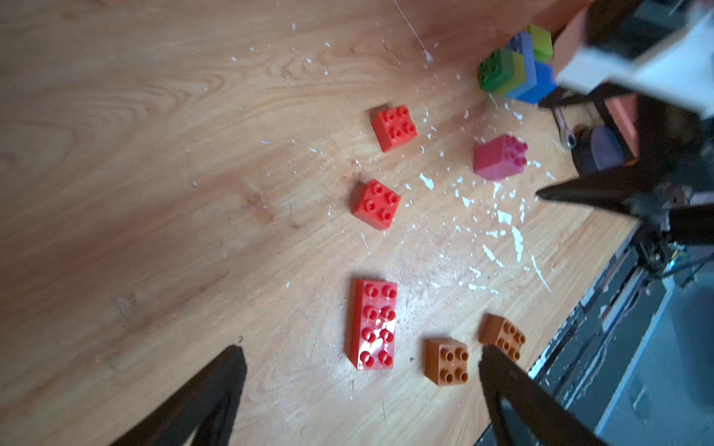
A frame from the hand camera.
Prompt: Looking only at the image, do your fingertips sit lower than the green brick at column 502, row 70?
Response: Yes.

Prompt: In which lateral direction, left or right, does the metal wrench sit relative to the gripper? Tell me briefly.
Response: Right, as far as I can tell.

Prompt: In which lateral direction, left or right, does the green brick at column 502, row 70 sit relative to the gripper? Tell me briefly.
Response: Right, as far as I can tell.

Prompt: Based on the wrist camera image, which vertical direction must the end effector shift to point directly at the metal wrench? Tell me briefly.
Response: Up from the camera's view.

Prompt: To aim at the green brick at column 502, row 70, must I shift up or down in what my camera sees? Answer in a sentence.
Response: Go up.

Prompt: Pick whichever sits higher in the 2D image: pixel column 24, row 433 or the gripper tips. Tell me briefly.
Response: The gripper tips are higher in the 2D image.

